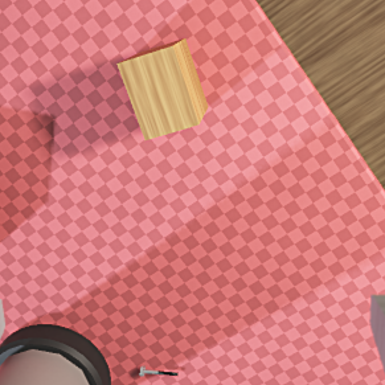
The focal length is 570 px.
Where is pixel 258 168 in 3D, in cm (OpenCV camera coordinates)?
(4.3, -1.6, 36.8)

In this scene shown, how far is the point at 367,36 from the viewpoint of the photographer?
1.024m

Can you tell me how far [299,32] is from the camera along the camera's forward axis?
40.85 inches

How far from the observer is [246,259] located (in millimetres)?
392

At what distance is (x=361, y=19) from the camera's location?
1.014m

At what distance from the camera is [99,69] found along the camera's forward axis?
1.178ft

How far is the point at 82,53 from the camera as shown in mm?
357

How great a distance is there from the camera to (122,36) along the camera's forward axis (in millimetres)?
350

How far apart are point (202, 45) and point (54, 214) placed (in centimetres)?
15.5

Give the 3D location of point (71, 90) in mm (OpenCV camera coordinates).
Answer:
(-77, -66, 366)

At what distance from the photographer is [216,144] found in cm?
36.7

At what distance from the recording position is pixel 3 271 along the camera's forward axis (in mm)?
420

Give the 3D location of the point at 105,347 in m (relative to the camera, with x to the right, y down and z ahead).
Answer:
(-0.063, 0.112, 0.432)
